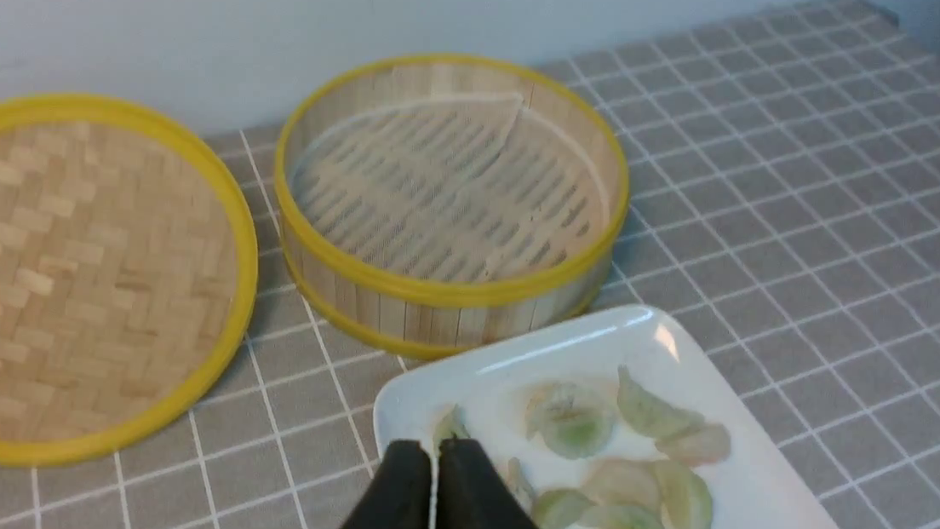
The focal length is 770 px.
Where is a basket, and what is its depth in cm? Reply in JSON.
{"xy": [452, 169], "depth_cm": 61.5}
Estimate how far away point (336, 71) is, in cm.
68.3
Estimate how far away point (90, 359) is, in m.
0.505
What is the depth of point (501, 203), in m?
0.595
